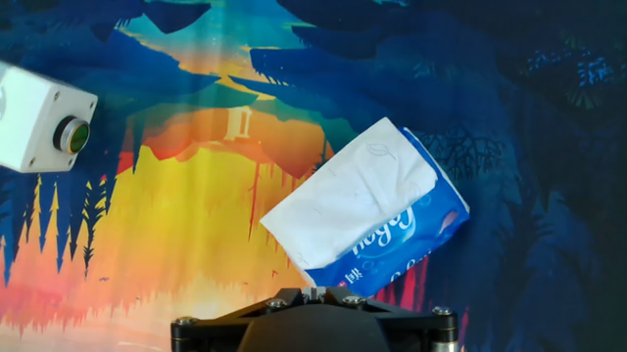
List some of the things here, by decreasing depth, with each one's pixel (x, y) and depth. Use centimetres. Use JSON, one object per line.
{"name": "blue tissue pack", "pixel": [382, 256], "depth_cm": 36.3}
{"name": "white tissue", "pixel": [379, 173], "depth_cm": 35.6}
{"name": "white box camera", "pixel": [44, 122], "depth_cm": 32.2}

